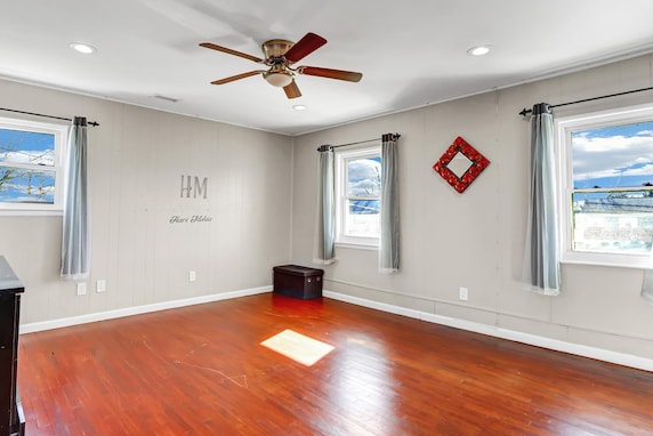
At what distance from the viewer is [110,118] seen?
4192 millimetres

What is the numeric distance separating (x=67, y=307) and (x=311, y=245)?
3.21m

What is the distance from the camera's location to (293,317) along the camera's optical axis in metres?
4.32

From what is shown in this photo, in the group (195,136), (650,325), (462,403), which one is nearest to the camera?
(462,403)

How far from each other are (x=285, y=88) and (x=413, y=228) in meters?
2.33

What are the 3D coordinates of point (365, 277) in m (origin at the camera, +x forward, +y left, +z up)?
(5.02, -0.54, -0.82)

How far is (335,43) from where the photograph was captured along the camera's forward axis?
112 inches

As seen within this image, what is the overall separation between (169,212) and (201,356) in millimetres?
2239

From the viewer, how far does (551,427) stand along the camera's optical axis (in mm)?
2135

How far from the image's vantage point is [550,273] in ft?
10.9

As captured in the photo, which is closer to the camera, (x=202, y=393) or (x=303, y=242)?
(x=202, y=393)

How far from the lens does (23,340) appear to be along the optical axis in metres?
3.44

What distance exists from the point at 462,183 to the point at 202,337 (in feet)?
10.4

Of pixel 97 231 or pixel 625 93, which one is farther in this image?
pixel 97 231

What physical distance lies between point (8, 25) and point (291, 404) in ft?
10.8

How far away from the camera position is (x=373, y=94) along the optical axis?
13.2ft

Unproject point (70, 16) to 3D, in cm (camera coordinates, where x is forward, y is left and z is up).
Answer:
(245, 173, 136)

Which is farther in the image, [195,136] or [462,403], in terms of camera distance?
[195,136]

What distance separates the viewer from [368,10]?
7.85ft

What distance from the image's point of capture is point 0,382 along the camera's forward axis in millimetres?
1296

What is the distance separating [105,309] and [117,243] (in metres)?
0.77

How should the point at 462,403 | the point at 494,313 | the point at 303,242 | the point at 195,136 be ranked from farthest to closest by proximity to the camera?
the point at 303,242, the point at 195,136, the point at 494,313, the point at 462,403

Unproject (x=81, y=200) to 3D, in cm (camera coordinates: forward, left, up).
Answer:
(382, 258, 19)
